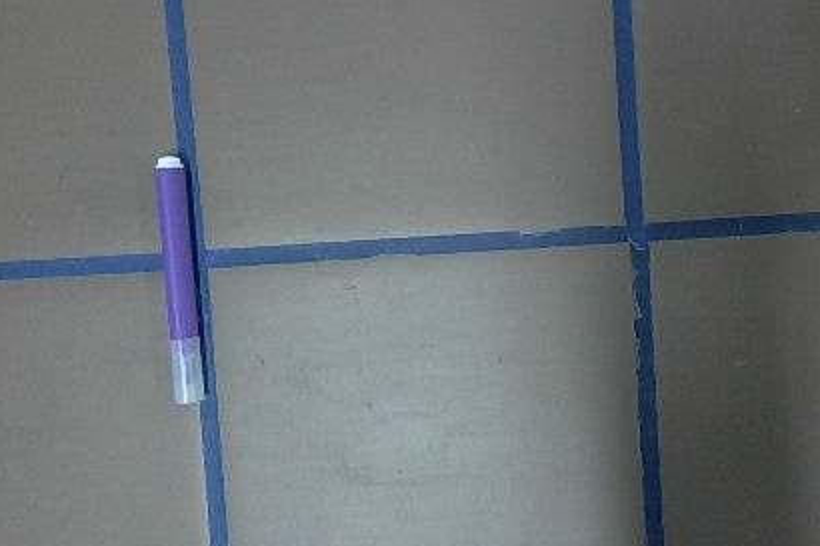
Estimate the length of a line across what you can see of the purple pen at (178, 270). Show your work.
True span ≈ 13.5 cm
Opposite edges: (169, 156), (189, 403)
Apparent span = √((189 − 169)² + (403 − 156)²) = 248 px
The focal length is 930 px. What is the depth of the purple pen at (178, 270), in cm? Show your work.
Depth = focal length × true span ÷ apparent span = 930 × 13.5 ÷ 248 = 50.6 cm
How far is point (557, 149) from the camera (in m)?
0.50
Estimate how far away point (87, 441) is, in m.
0.52
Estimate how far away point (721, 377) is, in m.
0.51
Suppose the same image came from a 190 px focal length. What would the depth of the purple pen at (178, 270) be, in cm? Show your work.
Depth = focal length × true span ÷ apparent span = 190 × 13.5 ÷ 248 = 10.3 cm
